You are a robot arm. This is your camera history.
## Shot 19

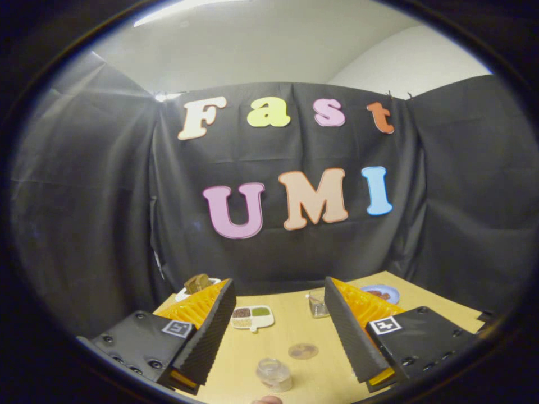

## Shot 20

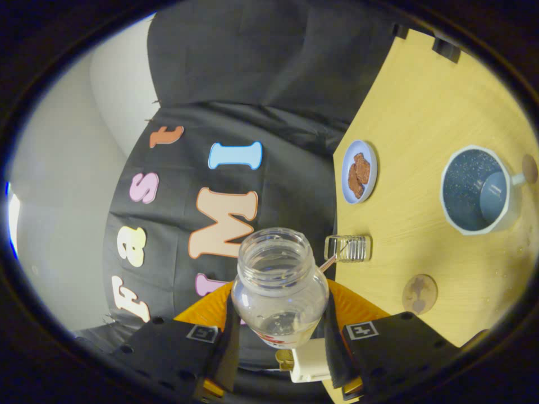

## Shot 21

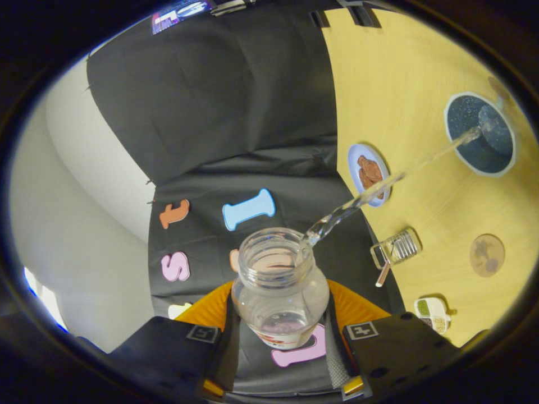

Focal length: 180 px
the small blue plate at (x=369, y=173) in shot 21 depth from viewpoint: 44 cm
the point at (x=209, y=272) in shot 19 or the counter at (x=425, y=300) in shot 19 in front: the counter at (x=425, y=300) in shot 19
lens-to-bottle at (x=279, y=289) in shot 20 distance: 9 cm
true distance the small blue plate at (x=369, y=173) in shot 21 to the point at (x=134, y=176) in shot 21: 174 cm
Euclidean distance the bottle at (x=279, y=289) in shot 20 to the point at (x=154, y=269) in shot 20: 89 cm
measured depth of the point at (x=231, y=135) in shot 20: 95 cm
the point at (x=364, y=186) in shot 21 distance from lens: 49 cm
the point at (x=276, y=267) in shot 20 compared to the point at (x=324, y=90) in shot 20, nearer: the point at (x=276, y=267) in shot 20
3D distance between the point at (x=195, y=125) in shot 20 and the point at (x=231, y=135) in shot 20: 32 cm
